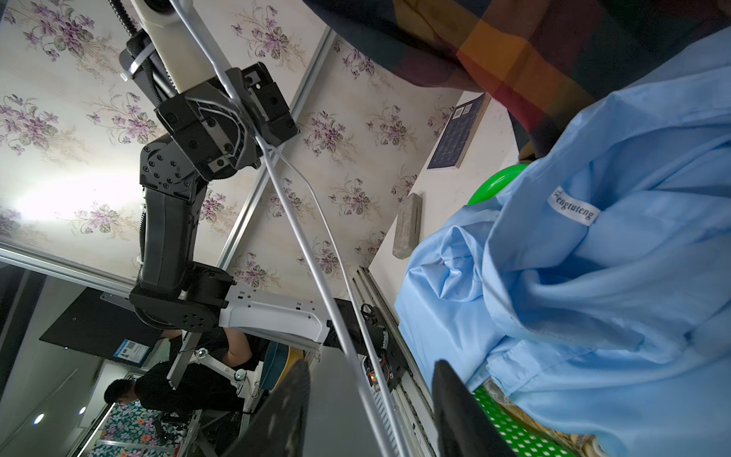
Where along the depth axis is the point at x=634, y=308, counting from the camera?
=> approximately 15.6 cm
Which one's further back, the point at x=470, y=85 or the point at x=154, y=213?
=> the point at x=154, y=213
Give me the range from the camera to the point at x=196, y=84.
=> approximately 22.9 cm
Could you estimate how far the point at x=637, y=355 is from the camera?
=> approximately 15.7 cm
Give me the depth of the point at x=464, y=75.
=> approximately 25.1 cm
